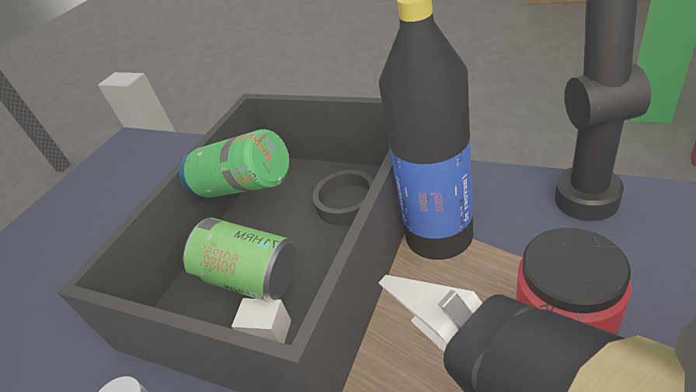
<question>Can you tell me which is farther away, the block at <262, 319> or pixel <49, 230>?</question>
<answer>Pixel <49, 230>.</answer>
<question>Find the depth of the bottle at <429, 134>.</question>
<answer>~46.4 cm.</answer>
<question>Length of the straight line joining the can at <240, 259> and the block at <262, 319>?</question>
<answer>~7.3 cm.</answer>
<question>Tell me if pixel <424, 326> is farther away than the can at <240, 259>.</question>
<answer>Nope.</answer>
<question>At what distance from the camera does pixel <85, 362> appear?</question>
<answer>~58.5 cm.</answer>
<question>If I'm looking through this camera, how far away is pixel <196, 365>?</question>
<answer>~50.4 cm.</answer>
<question>How far is pixel <332, 187> from the bottle at <429, 134>?</question>
<answer>~28.0 cm.</answer>
<question>Give me the range from the camera to pixel <332, 187>.</question>
<answer>~72.0 cm.</answer>
